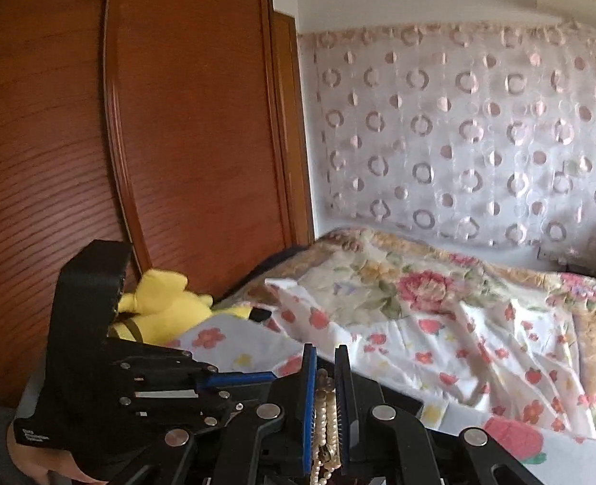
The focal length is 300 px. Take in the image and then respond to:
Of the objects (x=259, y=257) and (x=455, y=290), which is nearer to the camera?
(x=455, y=290)

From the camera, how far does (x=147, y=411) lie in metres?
0.121

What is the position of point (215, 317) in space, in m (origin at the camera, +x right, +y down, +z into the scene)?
(-0.146, 0.127, 0.490)

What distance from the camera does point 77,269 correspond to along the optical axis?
95 mm

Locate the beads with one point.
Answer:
(325, 427)

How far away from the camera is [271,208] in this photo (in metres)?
1.279

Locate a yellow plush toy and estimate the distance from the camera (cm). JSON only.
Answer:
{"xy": [168, 302], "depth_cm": 68.1}

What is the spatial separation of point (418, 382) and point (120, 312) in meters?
0.766

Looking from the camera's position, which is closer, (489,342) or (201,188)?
(489,342)

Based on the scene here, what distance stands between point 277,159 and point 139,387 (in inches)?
46.75

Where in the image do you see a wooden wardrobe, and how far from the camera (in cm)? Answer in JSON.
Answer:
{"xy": [136, 126], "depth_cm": 74.0}

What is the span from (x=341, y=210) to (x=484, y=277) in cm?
140.8

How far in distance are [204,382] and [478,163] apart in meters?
1.877

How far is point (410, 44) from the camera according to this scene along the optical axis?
149.1 centimetres

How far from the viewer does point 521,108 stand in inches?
48.29

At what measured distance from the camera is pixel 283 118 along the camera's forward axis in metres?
1.235

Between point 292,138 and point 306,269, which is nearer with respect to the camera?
point 306,269

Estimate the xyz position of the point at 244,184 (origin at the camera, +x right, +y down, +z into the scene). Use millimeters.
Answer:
(-212, -231, 1142)

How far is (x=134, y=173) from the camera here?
2.513 feet

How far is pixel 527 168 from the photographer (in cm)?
132.9
